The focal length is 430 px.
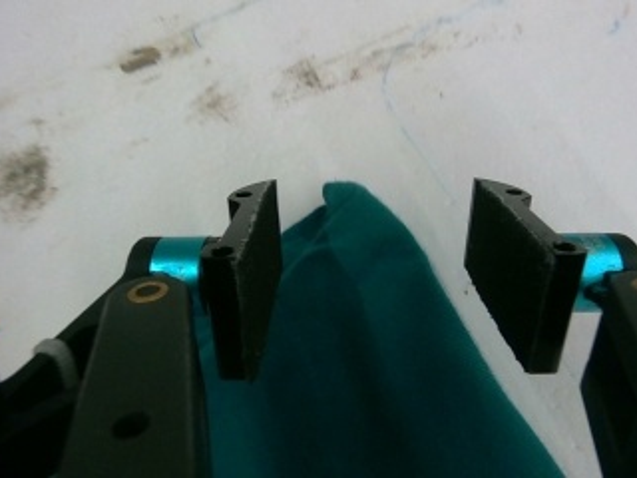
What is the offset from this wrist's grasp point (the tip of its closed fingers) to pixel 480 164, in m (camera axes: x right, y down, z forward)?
(0.039, -0.031, 0.028)

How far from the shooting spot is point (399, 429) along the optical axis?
0.315 feet

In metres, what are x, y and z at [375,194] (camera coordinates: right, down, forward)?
(0.019, -0.015, 0.140)

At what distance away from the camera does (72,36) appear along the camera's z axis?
0.19 meters

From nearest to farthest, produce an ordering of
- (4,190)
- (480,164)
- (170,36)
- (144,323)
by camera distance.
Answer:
1. (144,323)
2. (480,164)
3. (4,190)
4. (170,36)

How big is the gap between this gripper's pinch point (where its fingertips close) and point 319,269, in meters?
0.01

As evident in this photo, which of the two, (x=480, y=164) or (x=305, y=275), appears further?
(x=480, y=164)

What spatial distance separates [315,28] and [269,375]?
5.41 inches

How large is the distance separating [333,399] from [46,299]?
3.95 inches

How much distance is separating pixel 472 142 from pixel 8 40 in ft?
0.67

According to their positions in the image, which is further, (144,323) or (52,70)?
(52,70)

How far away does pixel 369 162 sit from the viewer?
146 millimetres

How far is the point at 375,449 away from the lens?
0.10 m

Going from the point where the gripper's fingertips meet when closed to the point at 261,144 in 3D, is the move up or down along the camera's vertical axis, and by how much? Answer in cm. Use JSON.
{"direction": "up", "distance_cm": 4.0}

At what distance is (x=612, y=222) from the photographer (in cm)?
12.6

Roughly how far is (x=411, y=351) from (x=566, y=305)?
0.04 meters

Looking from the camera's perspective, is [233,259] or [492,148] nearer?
[233,259]

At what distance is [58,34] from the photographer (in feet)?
0.64

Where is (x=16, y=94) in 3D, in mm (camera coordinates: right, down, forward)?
(-123, -59, 182)

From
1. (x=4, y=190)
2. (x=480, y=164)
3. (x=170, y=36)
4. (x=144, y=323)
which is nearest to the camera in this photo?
(x=144, y=323)

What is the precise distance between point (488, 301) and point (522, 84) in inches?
3.67

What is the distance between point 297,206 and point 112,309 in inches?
3.21

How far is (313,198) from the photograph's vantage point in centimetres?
14.3

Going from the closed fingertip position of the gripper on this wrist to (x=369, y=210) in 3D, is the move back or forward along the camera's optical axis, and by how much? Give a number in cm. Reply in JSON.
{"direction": "forward", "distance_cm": 2.2}

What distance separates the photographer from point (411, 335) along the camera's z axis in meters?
0.10

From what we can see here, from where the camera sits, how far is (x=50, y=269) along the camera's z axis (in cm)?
14.6

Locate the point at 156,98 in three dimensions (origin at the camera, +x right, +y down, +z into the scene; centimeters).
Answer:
(-6.3, -5.4, 17.1)
